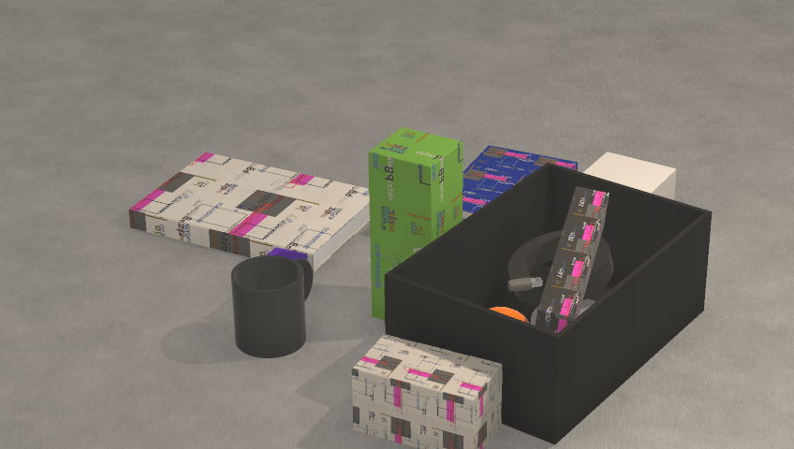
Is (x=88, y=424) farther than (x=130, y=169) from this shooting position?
No

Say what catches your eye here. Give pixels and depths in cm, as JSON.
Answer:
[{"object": "plug", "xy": [524, 283], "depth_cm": 180.4}, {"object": "box", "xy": [426, 396], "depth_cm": 163.9}]

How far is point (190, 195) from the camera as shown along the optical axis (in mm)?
2084

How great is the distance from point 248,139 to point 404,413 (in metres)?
0.702

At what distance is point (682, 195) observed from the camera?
2.122 m

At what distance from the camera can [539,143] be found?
7.384 ft

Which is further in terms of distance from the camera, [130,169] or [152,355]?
[130,169]

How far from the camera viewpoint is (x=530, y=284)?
1805mm

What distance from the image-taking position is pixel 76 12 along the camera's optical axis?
104.99 inches

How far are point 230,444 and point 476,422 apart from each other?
238 mm

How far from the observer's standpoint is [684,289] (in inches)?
72.01

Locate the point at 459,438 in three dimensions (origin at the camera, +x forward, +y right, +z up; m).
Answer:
(1.644, 0.058, -0.199)

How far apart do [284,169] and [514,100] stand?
0.385m

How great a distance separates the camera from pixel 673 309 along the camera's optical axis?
5.969 feet

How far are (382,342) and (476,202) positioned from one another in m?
0.418

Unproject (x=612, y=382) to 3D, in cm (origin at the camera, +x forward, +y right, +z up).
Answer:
(174.5, 21.3, -15.6)

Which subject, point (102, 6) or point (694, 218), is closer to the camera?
point (694, 218)

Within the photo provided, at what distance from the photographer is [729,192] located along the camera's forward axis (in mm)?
2127
